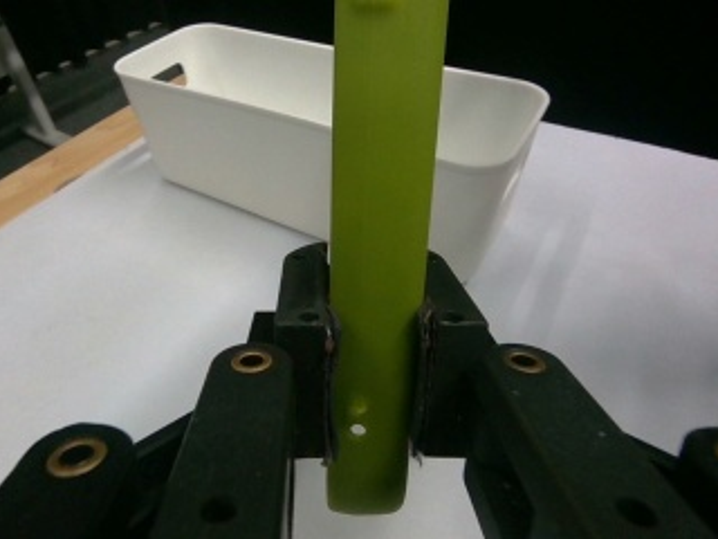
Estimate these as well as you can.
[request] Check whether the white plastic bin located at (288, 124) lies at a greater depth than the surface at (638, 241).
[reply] No
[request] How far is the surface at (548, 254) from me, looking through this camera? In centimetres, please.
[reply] 33.2 centimetres
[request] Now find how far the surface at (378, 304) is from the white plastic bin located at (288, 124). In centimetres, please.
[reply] 21.4 centimetres
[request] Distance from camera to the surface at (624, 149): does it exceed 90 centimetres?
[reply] No
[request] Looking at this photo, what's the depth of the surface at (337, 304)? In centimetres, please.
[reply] 8.6 centimetres
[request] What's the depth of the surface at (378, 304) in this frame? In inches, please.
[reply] 3.3 inches
